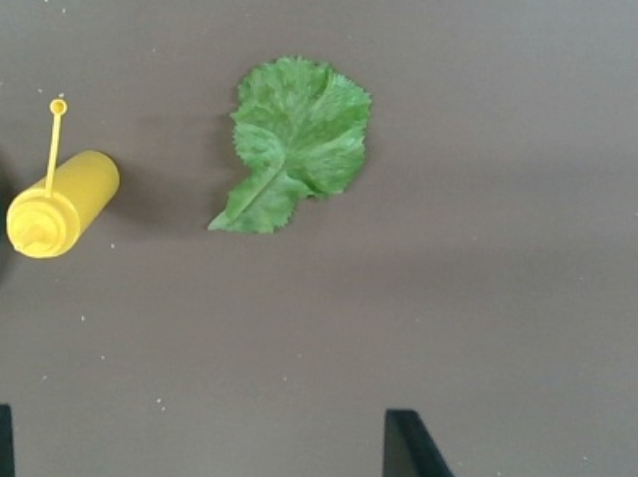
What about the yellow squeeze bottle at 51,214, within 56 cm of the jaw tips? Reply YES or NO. YES
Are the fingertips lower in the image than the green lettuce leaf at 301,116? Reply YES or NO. YES.
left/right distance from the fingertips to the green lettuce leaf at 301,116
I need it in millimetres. About 60 mm to the right, I think.
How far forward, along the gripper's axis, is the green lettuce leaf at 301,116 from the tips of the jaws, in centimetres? It's 37.1 cm.
